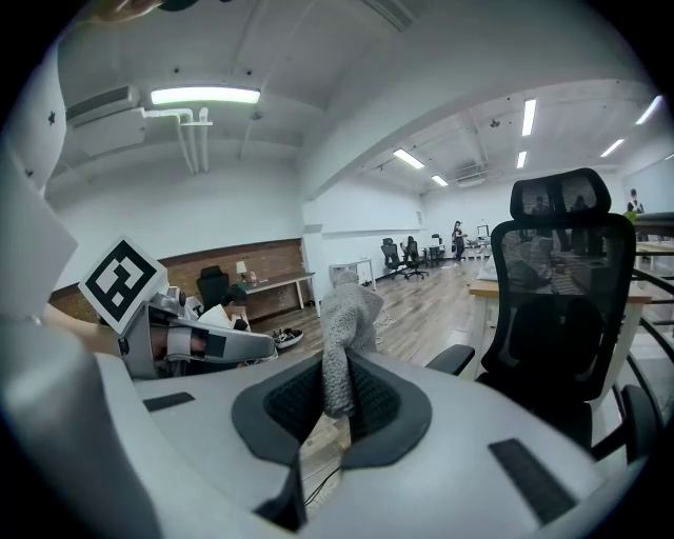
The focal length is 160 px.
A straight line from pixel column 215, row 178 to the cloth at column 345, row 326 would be 3.20 metres long.
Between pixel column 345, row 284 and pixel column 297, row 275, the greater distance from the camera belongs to pixel column 297, row 275.
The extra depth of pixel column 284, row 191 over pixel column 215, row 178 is 0.73 metres.
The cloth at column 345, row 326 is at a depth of 0.10 metres.
